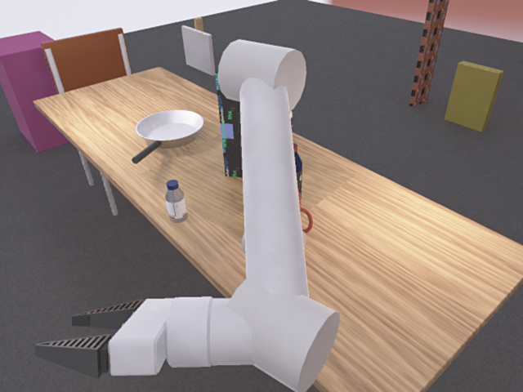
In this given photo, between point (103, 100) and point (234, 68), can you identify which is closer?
point (234, 68)

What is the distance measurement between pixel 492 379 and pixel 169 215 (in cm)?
127.5

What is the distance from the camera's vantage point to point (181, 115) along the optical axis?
158.7 cm

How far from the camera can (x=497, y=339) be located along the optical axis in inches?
63.23

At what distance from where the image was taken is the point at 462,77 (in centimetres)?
288.4

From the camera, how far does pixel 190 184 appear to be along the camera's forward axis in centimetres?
125.6

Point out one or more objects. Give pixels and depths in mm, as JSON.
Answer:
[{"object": "pan", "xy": [167, 130], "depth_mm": 1545}]

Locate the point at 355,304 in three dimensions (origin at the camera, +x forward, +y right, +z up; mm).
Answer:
(878, 199, -228)

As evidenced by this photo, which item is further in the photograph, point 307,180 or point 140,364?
point 307,180

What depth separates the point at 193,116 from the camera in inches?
61.65

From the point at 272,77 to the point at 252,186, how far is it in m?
0.156

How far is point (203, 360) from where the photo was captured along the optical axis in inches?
16.17

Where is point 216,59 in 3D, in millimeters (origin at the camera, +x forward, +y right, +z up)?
(4416, -472, 1450)

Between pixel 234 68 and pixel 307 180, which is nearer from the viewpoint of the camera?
pixel 234 68

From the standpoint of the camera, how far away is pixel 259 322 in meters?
0.405

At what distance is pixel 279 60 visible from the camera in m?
0.545

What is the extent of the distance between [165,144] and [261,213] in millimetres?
1025

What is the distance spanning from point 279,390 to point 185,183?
2.654ft
